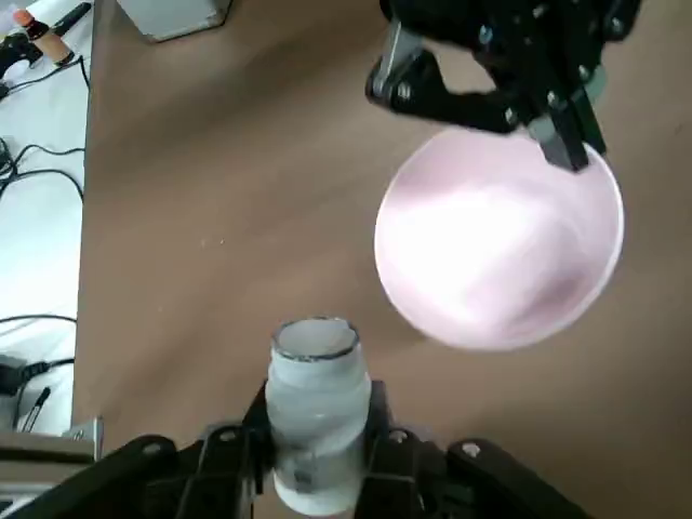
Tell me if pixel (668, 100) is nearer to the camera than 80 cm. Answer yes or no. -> yes
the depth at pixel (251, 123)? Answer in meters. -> 0.556 m
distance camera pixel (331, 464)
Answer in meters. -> 0.120 m
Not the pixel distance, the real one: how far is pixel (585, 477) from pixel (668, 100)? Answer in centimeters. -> 34.2 cm
